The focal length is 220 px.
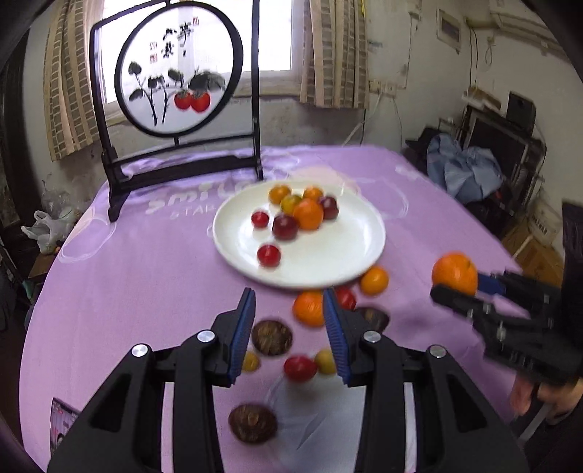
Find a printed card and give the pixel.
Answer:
(64, 422)

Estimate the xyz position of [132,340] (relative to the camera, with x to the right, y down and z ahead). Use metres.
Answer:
(-0.187, 0.121, 0.200)

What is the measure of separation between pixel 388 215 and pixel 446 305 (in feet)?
0.92

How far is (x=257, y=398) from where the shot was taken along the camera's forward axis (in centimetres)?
17.4

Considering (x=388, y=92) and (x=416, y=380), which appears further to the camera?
(x=388, y=92)

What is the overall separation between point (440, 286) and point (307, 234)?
23.0 centimetres

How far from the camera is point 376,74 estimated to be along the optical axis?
0.91 meters

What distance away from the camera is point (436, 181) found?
0.92m

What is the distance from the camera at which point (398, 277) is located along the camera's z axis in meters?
0.29

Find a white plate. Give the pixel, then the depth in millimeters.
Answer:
(328, 255), 313 millimeters

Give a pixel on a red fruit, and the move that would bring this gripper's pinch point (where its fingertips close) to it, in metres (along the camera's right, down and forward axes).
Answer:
(300, 368), offset (0.011, 0.082, 0.048)

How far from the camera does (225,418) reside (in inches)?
6.08

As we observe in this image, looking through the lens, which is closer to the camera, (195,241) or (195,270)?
(195,270)

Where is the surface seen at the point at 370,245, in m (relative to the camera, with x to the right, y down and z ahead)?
(0.120, 0.009, 0.312)

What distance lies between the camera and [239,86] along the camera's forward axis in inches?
33.63

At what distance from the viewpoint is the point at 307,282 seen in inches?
9.36

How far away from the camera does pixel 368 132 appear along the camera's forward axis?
111.0cm

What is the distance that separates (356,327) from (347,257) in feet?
0.77

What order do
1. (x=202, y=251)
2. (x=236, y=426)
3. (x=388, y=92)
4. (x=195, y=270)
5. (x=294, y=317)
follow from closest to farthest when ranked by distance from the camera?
1. (x=236, y=426)
2. (x=294, y=317)
3. (x=195, y=270)
4. (x=202, y=251)
5. (x=388, y=92)

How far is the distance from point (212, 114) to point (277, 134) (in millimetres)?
762

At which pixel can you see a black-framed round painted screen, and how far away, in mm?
[179,69], 291 mm
